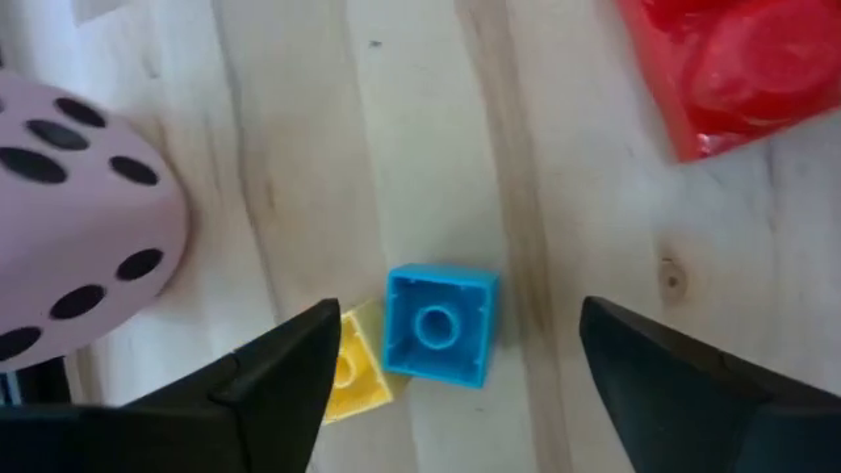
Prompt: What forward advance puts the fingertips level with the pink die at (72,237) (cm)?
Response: 2.4 cm

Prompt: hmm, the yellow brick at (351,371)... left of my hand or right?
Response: left

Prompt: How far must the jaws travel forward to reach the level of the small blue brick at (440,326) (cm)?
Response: 1.6 cm

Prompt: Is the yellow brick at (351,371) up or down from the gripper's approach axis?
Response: down

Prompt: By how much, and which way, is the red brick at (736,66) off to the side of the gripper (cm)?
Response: right: 6.1 cm

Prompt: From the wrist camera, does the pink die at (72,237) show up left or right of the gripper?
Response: left

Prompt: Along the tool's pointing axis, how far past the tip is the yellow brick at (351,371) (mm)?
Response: 18 mm

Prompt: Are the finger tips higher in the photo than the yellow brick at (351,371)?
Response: yes

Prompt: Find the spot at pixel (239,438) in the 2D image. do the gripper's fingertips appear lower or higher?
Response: higher

